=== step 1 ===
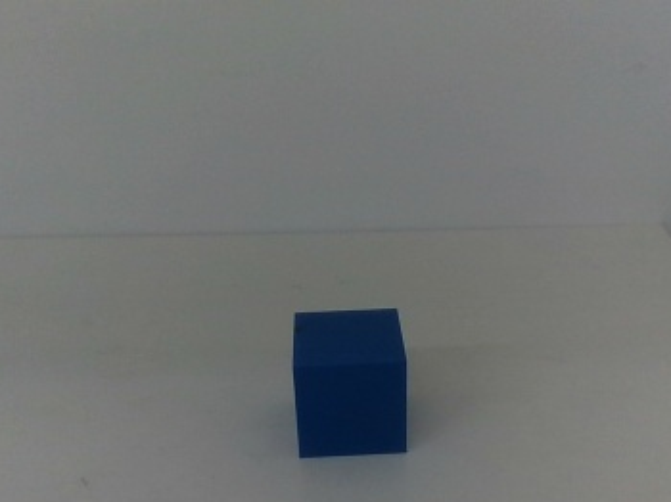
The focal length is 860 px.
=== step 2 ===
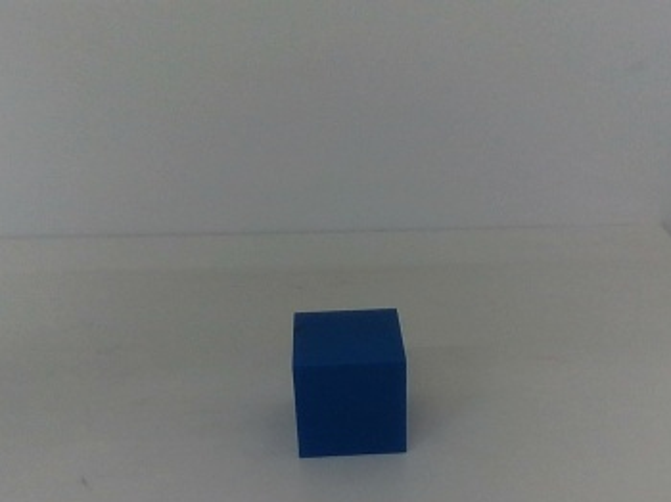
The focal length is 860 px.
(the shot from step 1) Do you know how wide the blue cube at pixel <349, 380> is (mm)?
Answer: 49mm.
